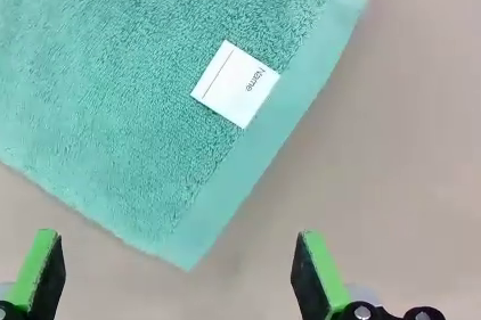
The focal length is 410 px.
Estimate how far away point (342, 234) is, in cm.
21.8
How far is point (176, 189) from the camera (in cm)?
21.4
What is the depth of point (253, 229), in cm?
21.9
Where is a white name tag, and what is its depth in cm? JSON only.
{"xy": [234, 87], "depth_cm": 20.1}
